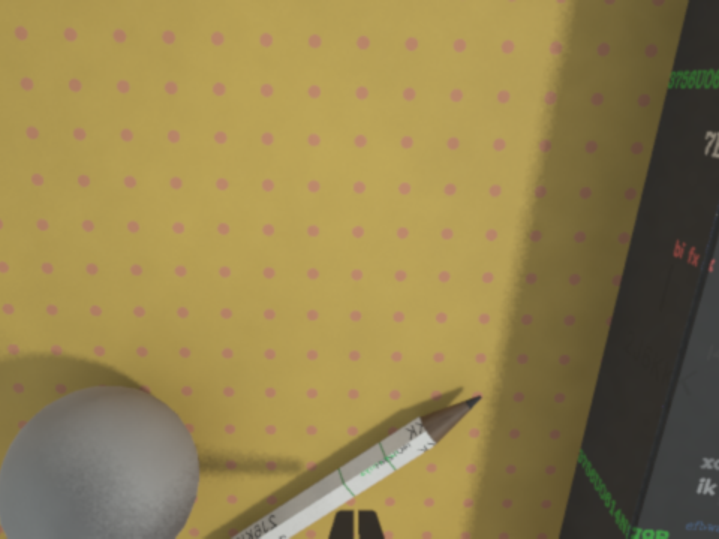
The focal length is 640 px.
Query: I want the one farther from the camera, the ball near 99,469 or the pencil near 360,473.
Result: the pencil
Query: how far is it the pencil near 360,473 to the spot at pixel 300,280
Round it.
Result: 0.05 m
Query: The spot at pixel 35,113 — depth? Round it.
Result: 0.14 m
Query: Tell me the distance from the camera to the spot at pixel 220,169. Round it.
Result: 0.15 m
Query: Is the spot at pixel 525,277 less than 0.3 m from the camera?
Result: yes
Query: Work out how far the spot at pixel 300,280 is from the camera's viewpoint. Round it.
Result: 0.16 m
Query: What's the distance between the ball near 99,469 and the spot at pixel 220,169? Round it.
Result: 0.07 m
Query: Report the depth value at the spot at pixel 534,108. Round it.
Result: 0.15 m
